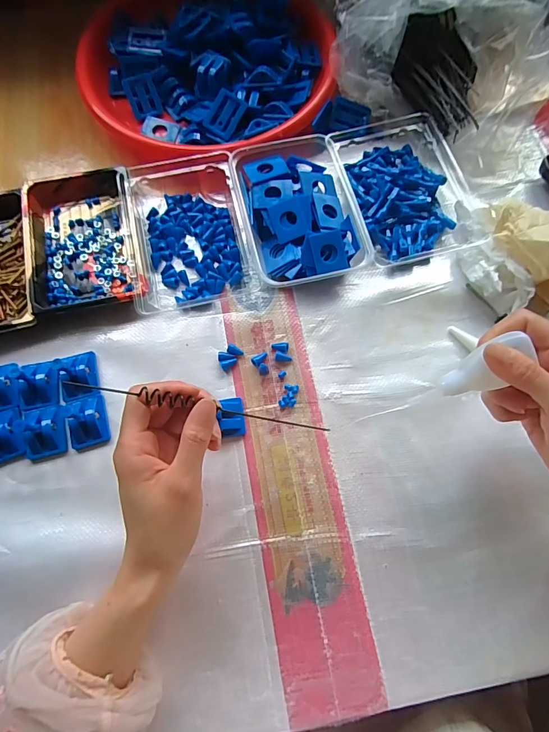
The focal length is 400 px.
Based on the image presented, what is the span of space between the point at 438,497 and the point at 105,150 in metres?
0.520

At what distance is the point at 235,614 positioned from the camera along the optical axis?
1.039 ft

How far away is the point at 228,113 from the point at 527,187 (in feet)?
1.139

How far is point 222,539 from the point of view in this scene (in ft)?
1.092

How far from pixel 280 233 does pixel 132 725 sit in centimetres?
40.0

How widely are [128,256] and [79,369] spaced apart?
0.132 metres

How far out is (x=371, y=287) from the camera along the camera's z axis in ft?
1.351

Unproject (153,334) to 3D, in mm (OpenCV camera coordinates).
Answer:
(-120, -31, 396)

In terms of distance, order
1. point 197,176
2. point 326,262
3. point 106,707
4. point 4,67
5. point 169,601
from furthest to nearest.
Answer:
point 4,67
point 197,176
point 326,262
point 169,601
point 106,707

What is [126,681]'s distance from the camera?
0.278 metres

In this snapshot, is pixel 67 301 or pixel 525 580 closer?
pixel 525 580

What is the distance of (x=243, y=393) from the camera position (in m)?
0.375

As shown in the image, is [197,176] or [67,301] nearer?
[67,301]

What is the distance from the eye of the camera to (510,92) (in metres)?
0.442

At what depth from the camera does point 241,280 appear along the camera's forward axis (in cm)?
41.4

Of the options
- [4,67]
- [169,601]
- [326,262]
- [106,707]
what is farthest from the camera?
[4,67]

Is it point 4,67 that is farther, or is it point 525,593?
point 4,67

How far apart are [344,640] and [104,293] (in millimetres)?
375

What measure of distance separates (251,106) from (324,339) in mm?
280

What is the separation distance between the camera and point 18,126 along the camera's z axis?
0.491 meters

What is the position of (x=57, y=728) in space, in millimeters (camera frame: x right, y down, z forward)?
(-124, 207, 228)

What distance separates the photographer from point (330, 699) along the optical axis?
298 mm

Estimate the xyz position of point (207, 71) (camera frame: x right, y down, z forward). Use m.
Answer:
(-0.076, -0.334, 0.454)
